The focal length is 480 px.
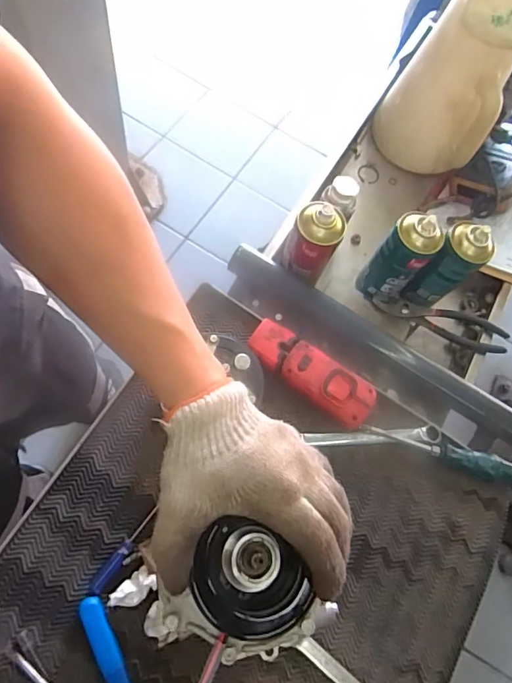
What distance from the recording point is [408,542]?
535 millimetres

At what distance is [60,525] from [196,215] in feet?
4.050

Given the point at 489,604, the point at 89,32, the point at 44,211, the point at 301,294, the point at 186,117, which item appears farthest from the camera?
the point at 186,117

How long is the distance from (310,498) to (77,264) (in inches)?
8.86

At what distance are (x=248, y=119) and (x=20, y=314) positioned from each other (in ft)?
5.346

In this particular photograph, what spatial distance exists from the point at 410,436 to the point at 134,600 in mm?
341

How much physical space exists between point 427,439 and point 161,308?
1.261 feet

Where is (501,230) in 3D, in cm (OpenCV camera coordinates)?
(39.4, -17.9, 75.2)

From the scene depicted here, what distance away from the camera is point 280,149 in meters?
1.855

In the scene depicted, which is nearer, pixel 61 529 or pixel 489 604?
pixel 61 529

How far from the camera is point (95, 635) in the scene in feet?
1.511

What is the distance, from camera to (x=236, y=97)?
5.851 ft

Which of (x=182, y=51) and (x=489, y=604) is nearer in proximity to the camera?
(x=489, y=604)

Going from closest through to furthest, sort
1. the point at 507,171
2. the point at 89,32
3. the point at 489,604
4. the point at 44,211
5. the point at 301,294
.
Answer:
the point at 44,211 → the point at 301,294 → the point at 507,171 → the point at 89,32 → the point at 489,604

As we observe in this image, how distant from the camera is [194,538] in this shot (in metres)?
0.329

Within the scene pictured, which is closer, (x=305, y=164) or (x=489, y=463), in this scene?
(x=489, y=463)

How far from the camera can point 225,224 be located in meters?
1.572

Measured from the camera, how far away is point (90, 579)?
48.9cm

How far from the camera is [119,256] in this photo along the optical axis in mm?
318

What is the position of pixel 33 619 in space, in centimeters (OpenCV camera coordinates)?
(-21.3, 26.5, 47.7)

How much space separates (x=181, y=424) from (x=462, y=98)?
656mm

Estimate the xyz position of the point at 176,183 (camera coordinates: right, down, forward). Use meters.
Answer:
(-0.271, -0.539, 1.595)

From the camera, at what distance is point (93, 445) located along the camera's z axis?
1.729 ft
